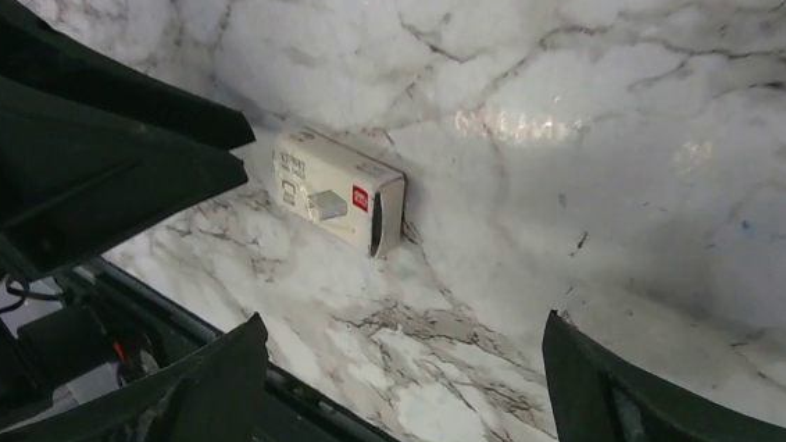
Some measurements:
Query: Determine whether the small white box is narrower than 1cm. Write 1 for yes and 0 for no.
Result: 0
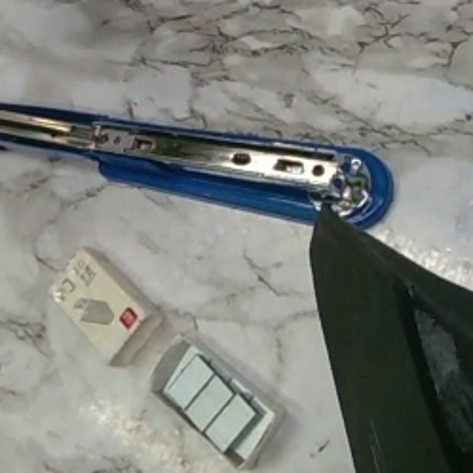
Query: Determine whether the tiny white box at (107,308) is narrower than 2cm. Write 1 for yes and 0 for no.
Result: 0
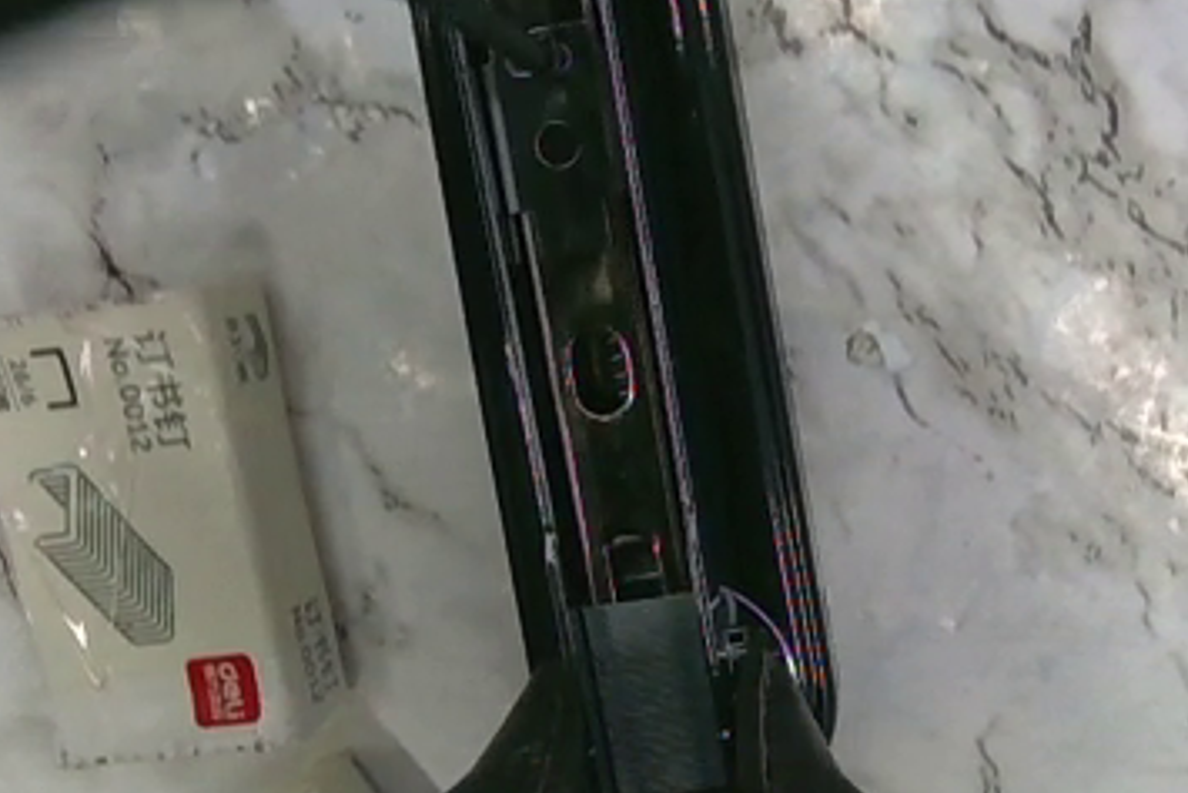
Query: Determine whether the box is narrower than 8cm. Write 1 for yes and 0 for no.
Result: 1
